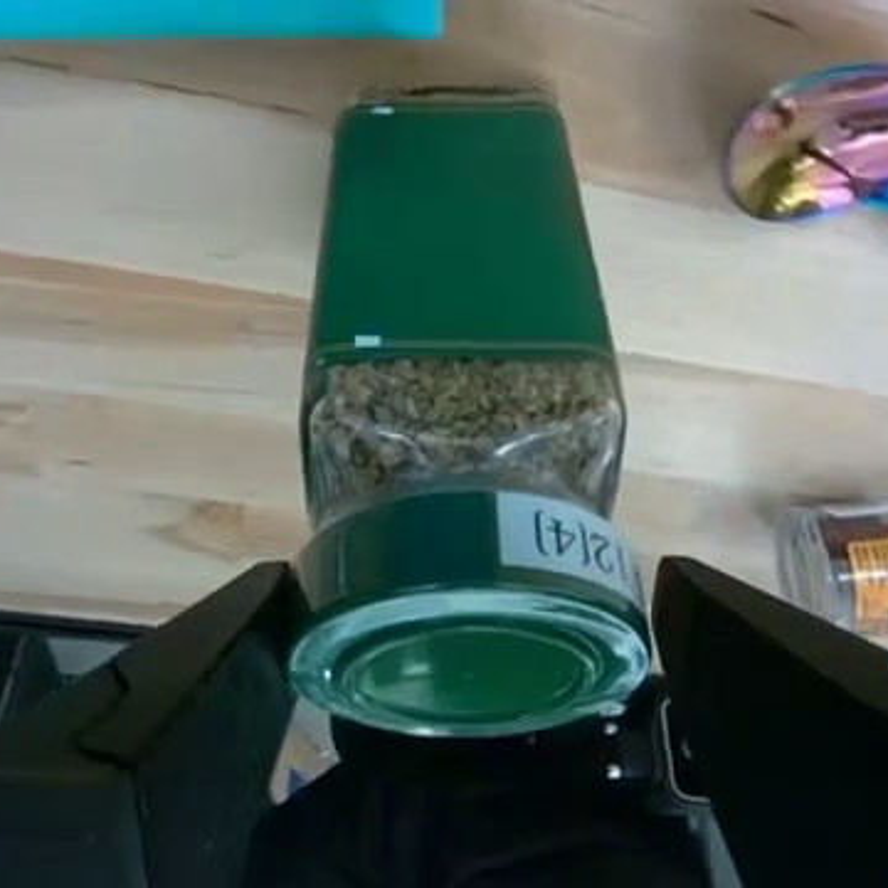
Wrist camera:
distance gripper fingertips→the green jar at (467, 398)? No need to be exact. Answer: It measures 3 cm.
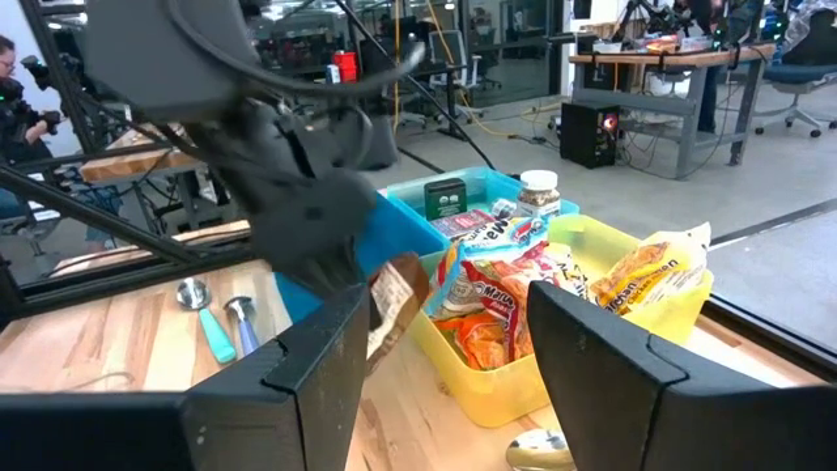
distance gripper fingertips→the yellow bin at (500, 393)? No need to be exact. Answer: It measures 23 cm.
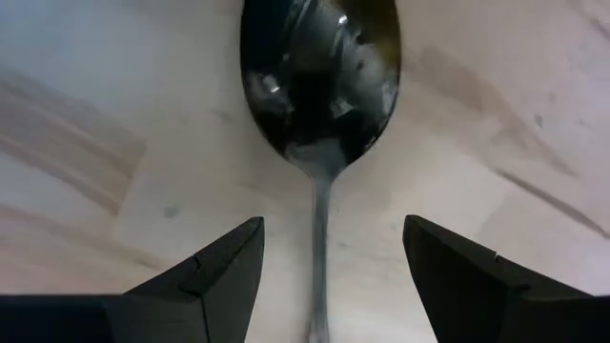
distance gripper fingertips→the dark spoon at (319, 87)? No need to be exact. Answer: It measures 5 cm.
